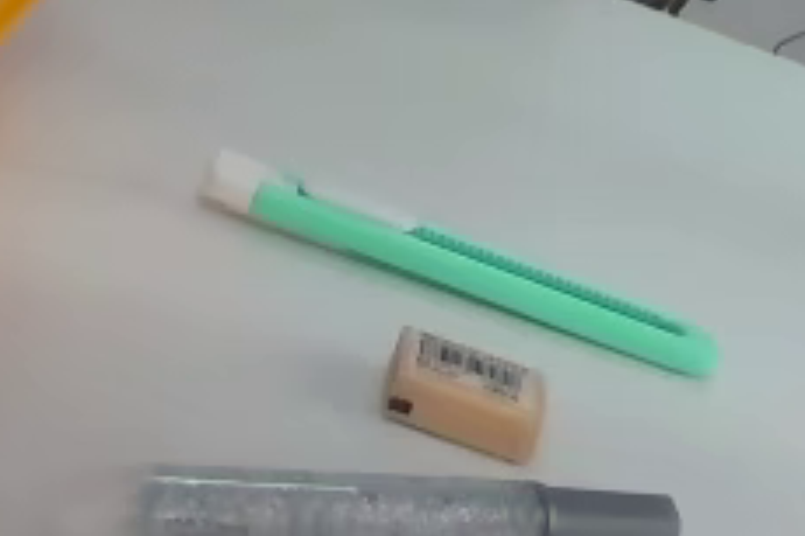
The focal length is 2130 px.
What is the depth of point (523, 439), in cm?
43.4
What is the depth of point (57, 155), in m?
0.501
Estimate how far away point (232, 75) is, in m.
0.581
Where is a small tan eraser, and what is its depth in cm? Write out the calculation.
Pixel: (460, 394)
Edges: (388, 369), (540, 422)
Size in pixels = √((540 − 388)² + (422 − 369)²) = 161 px
Actual size ≈ 3.3 cm
Depth = focal length × actual size / size in pixels = 2130 × 3.3 / 161 = 43.7 cm
